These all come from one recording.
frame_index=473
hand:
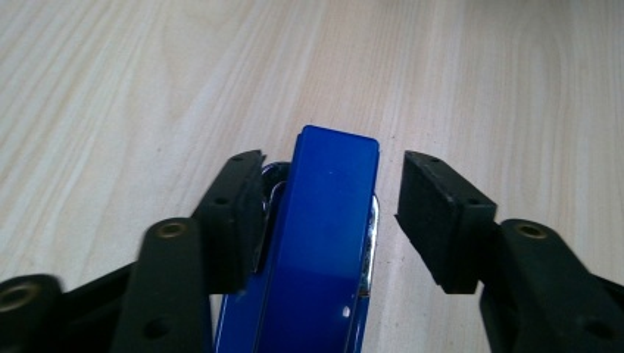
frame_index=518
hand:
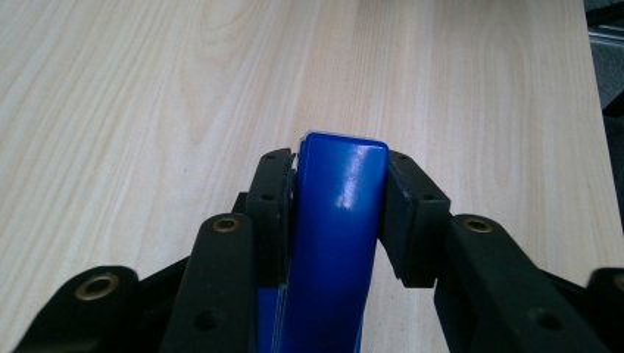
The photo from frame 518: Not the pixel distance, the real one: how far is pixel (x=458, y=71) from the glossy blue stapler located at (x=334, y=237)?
0.173 m.
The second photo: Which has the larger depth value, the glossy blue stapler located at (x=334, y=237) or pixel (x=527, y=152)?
Pixel (x=527, y=152).
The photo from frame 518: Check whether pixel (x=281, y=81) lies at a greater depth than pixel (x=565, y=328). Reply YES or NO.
YES.
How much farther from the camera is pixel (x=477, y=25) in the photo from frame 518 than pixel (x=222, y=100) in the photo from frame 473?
0.066 m.
